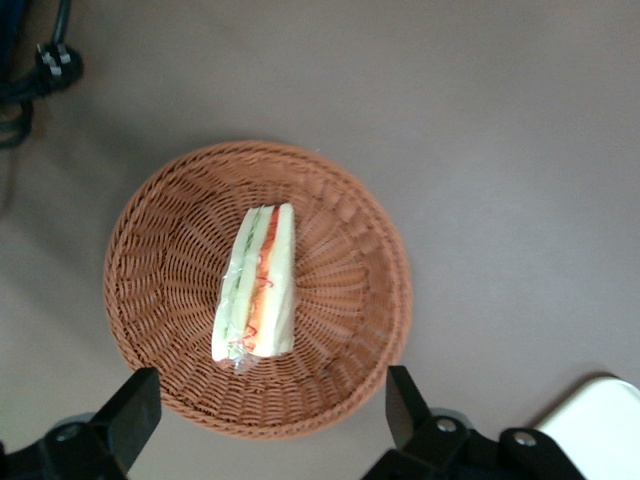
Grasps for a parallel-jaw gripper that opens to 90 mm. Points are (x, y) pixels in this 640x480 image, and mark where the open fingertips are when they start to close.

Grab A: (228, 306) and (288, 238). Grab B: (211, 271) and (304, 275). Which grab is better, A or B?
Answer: B

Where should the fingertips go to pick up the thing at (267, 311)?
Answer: [[212, 284], [302, 284]]

